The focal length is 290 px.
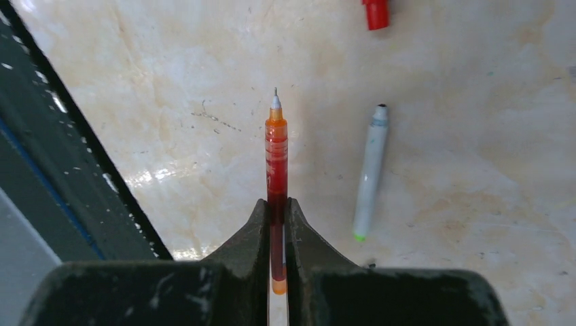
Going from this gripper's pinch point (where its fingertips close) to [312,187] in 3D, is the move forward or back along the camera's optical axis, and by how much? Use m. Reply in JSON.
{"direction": "forward", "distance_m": 0.028}

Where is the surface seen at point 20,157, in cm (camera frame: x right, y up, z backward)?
(-20.7, 0.6, -22.4)

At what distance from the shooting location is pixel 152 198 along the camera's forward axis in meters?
0.218

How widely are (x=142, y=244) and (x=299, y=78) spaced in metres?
0.192

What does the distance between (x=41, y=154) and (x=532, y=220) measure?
0.326 m

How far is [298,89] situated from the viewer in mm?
152

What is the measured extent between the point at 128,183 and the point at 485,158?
9.01 inches

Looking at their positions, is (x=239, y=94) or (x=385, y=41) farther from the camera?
(x=239, y=94)

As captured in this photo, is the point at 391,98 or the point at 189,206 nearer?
the point at 391,98

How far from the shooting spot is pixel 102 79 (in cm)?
18.1

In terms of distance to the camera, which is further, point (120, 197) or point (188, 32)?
point (120, 197)

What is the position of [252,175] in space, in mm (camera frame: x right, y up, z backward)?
(-22, -7, -185)

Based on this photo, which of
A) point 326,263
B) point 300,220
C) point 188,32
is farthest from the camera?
point 188,32

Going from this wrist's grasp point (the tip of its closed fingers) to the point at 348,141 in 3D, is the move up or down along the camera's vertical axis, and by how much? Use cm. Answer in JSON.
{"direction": "up", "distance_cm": 3.3}

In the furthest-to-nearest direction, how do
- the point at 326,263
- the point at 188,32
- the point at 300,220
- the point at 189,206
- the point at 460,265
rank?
the point at 189,206
the point at 460,265
the point at 188,32
the point at 300,220
the point at 326,263

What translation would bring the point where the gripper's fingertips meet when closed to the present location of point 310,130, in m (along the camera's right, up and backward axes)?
(0.016, 0.040, -0.012)

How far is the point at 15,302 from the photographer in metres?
0.340

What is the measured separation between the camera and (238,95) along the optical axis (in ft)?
0.534

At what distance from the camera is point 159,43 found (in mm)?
161

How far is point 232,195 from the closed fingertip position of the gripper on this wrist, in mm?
58

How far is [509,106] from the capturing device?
0.131m

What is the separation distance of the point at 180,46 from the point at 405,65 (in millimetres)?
116

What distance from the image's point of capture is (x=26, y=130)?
21.6cm

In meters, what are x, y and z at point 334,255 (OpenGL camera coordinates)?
(0.013, -0.025, -0.081)

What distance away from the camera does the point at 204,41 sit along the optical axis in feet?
0.504

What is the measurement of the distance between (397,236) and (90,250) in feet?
0.846

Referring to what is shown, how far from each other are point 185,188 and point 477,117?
0.179 metres
